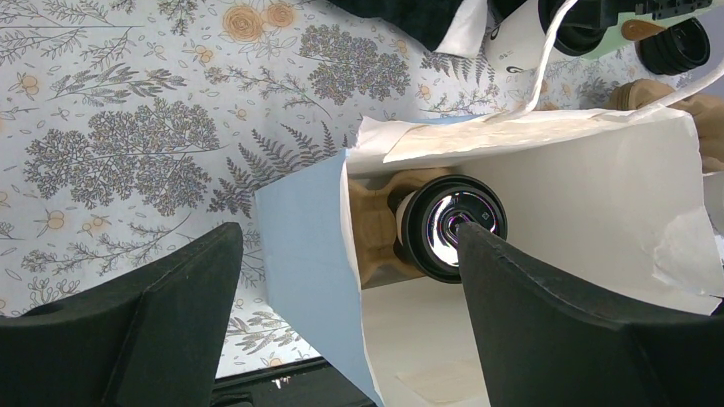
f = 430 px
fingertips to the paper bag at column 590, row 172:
9 inches
